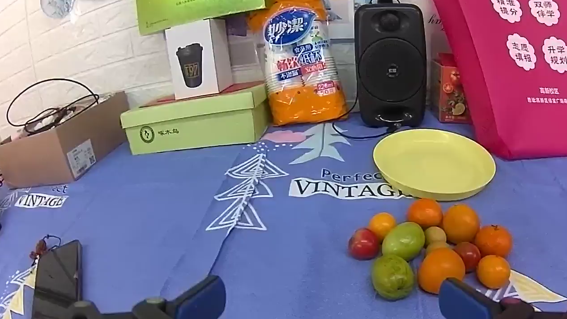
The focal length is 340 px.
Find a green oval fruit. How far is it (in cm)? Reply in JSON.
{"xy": [391, 274], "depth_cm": 28.3}
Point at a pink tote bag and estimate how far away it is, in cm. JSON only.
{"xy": [513, 22], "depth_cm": 48.0}
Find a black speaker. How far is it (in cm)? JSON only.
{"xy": [389, 30], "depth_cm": 52.2}
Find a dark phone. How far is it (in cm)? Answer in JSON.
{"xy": [58, 288], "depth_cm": 28.9}
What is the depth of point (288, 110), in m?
0.61
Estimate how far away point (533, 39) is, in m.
0.48
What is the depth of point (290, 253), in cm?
35.0
